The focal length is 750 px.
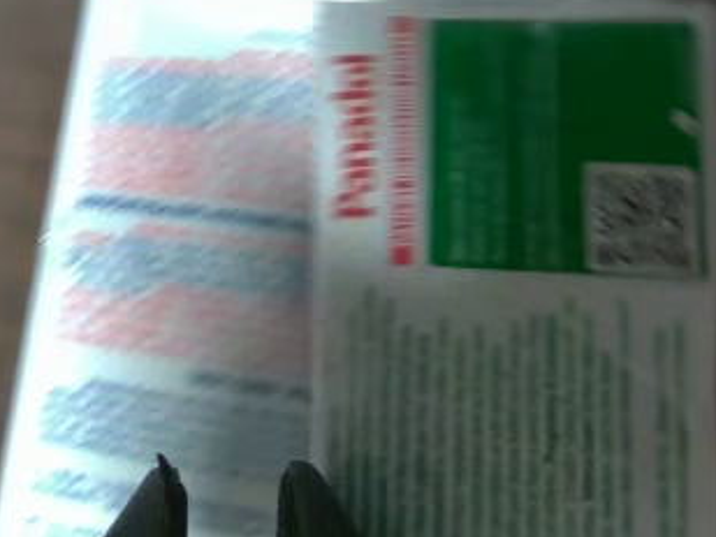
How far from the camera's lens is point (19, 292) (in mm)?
156

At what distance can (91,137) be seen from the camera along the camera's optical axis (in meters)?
0.124

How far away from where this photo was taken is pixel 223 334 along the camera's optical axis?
0.120 m

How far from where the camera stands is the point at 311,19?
12.5 cm

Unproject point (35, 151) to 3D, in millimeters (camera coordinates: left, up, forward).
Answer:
(72, 26, 159)

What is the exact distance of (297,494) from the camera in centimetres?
8.5

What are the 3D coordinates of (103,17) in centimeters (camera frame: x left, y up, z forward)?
(4.5, 4.5, 12.7)

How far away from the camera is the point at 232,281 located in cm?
12.0

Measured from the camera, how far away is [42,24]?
16.2 centimetres

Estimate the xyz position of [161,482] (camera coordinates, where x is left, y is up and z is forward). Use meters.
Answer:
(0.023, -0.025, 0.084)

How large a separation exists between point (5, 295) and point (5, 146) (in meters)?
0.034

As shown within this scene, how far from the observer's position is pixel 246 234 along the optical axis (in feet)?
0.397

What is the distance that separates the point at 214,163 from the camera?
0.401 feet

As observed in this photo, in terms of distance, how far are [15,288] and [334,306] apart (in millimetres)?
79
